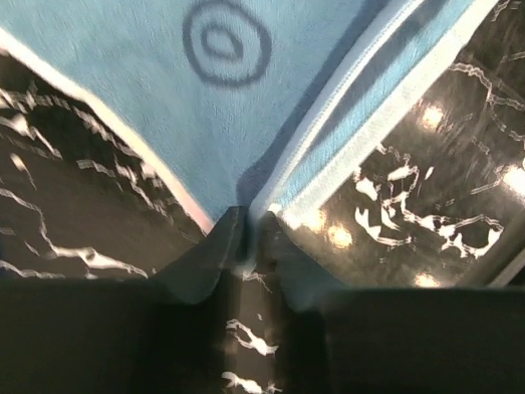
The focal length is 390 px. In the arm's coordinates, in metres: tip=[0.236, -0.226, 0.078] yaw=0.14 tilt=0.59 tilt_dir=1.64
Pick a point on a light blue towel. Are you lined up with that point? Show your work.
Light blue towel: pixel (220, 36)
Where the gripper would land: (248, 179)
Offset right in the image ≈ -0.013 m
Offset up in the image ≈ 0.068 m
Image right, in the arm's axes = (cos(yaw), sin(yaw)) = (cos(0.14), sin(0.14)) = (0.990, 0.140)
Image up, in the arm's axes = (-sin(yaw), cos(yaw)) = (-0.140, 0.990)
Move = offset right × image right + offset up × image up = -0.013 × (0.990, 0.140) + 0.068 × (-0.140, 0.990) = (-0.022, 0.066) m
New position = tip + move = (0.236, -0.226) + (-0.022, 0.066) = (0.214, -0.160) m
Distance to move = √((-0.022)² + 0.066²) = 0.070 m
Lined up (within 0.02 m)? 0.070 ≥ 0.02, so no
